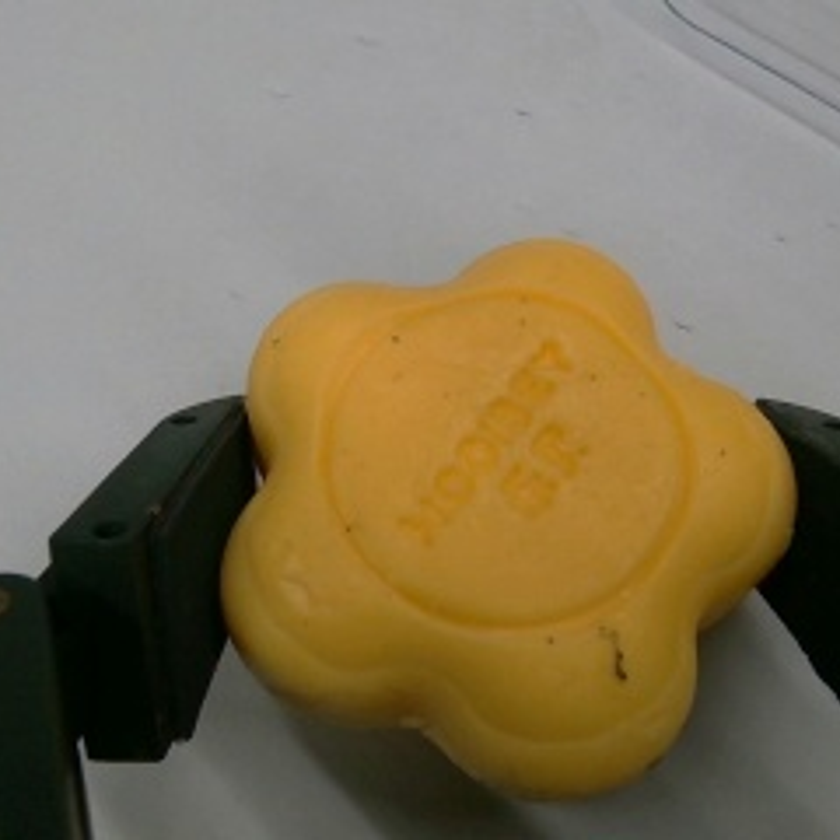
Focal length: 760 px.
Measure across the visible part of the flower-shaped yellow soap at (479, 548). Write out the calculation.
True size ≈ 5.2 cm
Edges: (408, 723), (599, 257)
Size in pixels = √((599 - 408)² + (723 - 257)²) = 504 px
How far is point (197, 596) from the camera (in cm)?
7.6
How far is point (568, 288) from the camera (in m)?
0.080
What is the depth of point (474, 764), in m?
0.068
